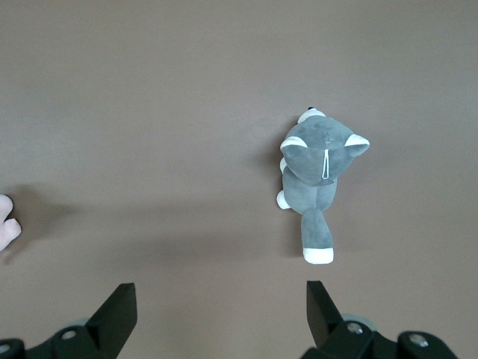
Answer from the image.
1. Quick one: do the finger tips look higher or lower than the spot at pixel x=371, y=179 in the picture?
lower
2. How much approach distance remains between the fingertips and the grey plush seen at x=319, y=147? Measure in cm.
approx. 29.3cm
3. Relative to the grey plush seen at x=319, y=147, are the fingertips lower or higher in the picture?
lower
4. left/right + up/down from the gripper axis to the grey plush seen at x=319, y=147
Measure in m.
0.135m to the right; 0.077m up
